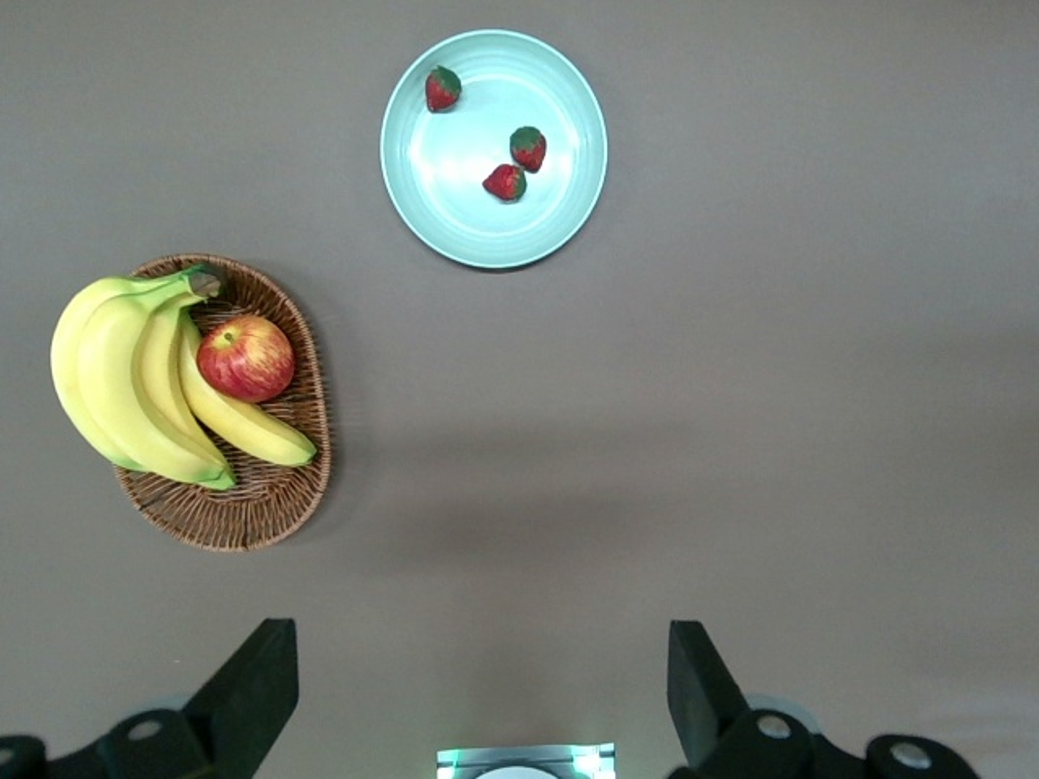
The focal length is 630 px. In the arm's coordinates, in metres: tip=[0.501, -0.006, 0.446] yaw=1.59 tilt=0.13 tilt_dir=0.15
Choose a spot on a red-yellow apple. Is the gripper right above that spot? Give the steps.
Red-yellow apple: at (247, 361)
Where the gripper would land: (505, 361)
Error right in the image ~ -0.217 m
Error up in the image ~ 0.017 m
Image right, in the arm's axes = (cos(yaw), sin(yaw)) = (cos(1.59), sin(1.59)) = (-0.019, 1.000)
Image up, in the arm's axes = (-sin(yaw), cos(yaw)) = (-1.000, -0.019)
Move = error right * image right + error up * image up = -0.217 * (-0.019, 1.000) + 0.017 * (-1.000, -0.019) = (-0.013, -0.217) m
New position = tip + move = (0.501, -0.006) + (-0.013, -0.217) = (0.488, -0.223) m
Distance to move = sqrt((-0.013)**2 + (-0.217)**2) = 0.217 m
Lined up (within 0.02 m)? 0.217 >= 0.02, so no
